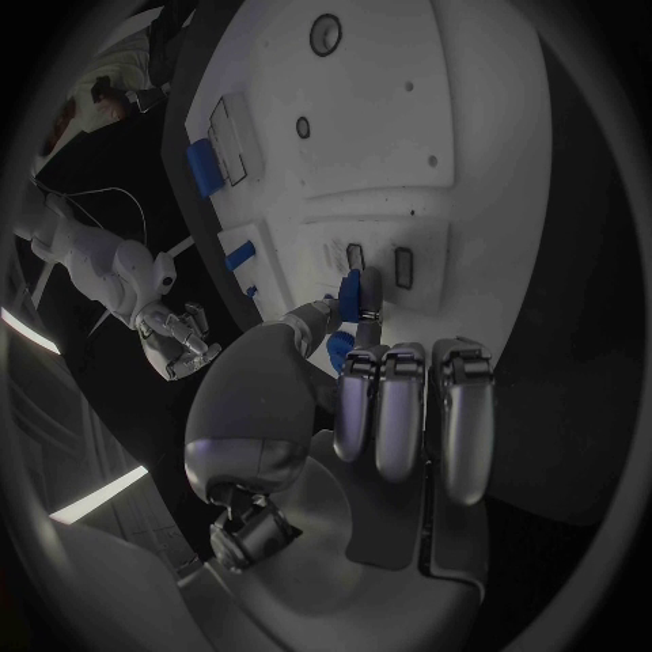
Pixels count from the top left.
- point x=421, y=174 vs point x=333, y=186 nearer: point x=421, y=174
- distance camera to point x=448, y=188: 7.0 cm
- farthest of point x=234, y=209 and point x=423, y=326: point x=234, y=209
